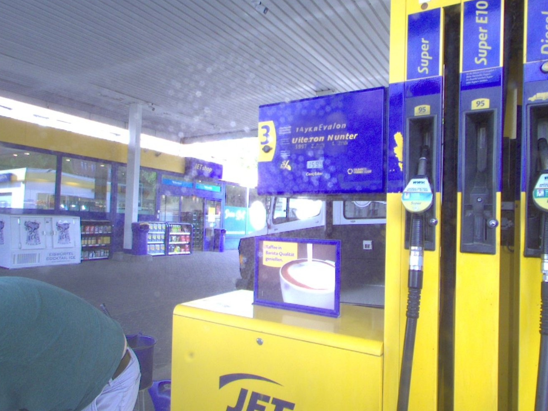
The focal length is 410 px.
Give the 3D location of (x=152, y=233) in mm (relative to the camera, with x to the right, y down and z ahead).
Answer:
(-4057, 903, 13460)

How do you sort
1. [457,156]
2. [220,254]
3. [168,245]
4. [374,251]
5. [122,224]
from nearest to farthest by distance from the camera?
1. [457,156]
2. [374,251]
3. [122,224]
4. [168,245]
5. [220,254]

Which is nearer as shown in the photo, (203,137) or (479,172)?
(479,172)

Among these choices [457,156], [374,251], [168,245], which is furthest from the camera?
[168,245]

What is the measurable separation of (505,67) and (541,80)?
6.7 inches

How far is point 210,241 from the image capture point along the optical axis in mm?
16821

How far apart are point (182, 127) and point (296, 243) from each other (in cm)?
1095

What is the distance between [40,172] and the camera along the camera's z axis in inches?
612

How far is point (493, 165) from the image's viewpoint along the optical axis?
1.27 metres

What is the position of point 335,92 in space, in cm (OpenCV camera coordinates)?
(19, -35, 133)

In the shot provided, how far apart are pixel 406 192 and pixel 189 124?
14395 millimetres

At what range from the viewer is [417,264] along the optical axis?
16.6ft

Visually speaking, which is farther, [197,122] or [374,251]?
[197,122]

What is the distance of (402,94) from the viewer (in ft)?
3.91

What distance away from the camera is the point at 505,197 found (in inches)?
46.0

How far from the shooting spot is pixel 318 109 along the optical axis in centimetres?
137

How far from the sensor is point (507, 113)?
1287 millimetres

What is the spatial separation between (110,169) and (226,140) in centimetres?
464

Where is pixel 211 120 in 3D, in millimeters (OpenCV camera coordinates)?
(-2171, -2848, 14151)

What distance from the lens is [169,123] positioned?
580 inches

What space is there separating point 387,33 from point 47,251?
34.4 feet

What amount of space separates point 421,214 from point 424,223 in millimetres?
29

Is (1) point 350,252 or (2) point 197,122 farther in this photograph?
(2) point 197,122
